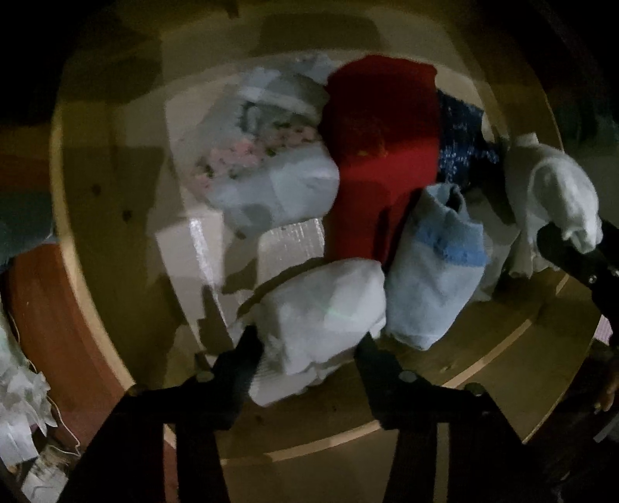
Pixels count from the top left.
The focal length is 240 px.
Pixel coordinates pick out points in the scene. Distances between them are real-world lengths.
Quick check: how far is point (181, 156) from point (247, 325)? -> 4.2 in or so.
Is point (309, 355) more in the foreground than point (472, 328)? -> yes
Checking: how far is point (181, 156) from my camera right now? -> Point (181, 156) sits about 4.6 in away.
Which is the far one, point (284, 423) or point (202, 342)? -> It's point (202, 342).
